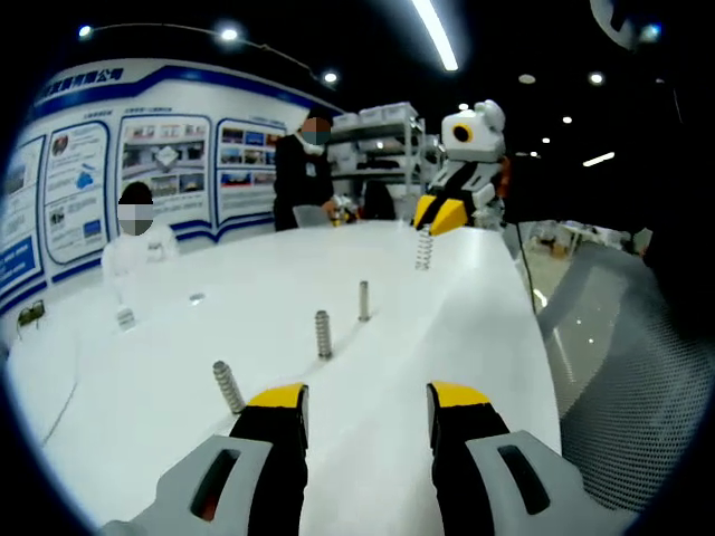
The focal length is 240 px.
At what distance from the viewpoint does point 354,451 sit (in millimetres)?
141

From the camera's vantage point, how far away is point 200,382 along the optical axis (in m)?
0.19

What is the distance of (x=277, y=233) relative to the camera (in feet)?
3.99

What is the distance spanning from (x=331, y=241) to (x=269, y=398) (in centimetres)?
90.2

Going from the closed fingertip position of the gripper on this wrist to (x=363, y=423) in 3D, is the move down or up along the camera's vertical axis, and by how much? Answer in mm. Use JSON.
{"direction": "down", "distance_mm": 66}

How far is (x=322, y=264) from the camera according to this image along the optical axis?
629mm

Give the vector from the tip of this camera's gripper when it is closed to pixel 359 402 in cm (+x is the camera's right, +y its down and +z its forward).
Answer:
(-0.7, 5.8, 7.8)

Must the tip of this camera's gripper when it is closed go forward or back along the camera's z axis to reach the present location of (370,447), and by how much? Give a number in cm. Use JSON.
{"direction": "forward", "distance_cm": 3.0}

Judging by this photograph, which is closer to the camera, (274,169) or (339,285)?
(339,285)

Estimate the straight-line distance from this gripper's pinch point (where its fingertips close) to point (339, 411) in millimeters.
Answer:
93

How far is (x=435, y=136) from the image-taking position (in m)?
3.19

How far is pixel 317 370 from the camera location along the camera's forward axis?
235 mm

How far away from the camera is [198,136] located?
1.50m

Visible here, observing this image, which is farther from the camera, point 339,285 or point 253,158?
point 253,158

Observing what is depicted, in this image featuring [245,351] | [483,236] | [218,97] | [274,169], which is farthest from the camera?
[274,169]

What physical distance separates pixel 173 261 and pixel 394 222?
140.7 cm

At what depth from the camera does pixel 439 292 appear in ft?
1.45

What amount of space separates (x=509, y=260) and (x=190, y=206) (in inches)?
91.59

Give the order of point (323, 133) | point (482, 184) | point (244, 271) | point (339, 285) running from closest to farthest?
point (482, 184) < point (339, 285) < point (244, 271) < point (323, 133)

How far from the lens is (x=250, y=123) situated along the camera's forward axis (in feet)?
6.43

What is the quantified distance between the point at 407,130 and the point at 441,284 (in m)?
2.17

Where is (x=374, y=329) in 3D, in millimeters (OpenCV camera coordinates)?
(16, 76, 316)

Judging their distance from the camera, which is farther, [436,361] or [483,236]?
[483,236]

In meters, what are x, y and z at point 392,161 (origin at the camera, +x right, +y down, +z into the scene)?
(0.316, -1.195, 2.306)

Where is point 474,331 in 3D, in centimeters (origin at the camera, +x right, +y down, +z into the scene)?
(15.6, 8.0, 30.1)

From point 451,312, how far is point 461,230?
1185mm

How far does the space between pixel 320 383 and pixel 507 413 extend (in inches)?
7.25
